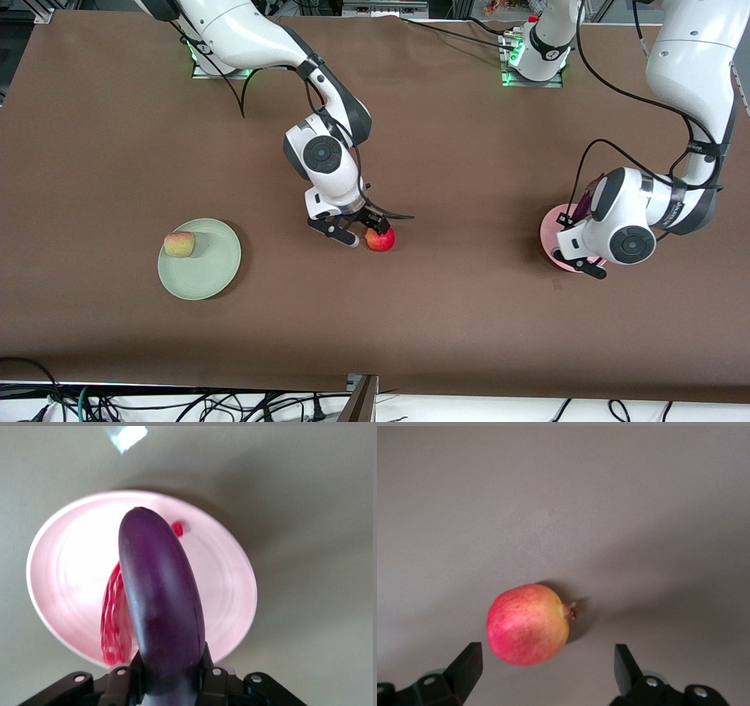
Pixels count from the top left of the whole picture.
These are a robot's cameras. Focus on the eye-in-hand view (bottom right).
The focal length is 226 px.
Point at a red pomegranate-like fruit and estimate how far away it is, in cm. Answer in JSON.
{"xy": [529, 624], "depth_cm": 18.2}
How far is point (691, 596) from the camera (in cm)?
22.0
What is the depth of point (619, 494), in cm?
22.3
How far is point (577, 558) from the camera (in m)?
0.238
